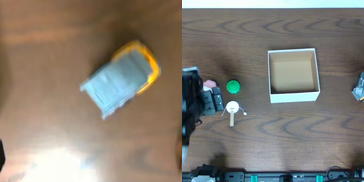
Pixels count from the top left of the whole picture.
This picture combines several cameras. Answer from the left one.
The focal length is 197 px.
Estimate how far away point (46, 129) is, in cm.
29.6
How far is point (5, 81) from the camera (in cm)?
30.1
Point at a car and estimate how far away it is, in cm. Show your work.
Position in the image: (121, 78)
Opposite edges: (109, 62), (134, 95)
Apparent size = sqrt((134 - 109)^2 + (95 - 62)^2) = 41 px
Actual size: about 4.7 cm
Distance from the camera = focal length * actual size / apparent size = 197 * 4.7 / 41 = 22.6 cm
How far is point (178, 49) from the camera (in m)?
0.292
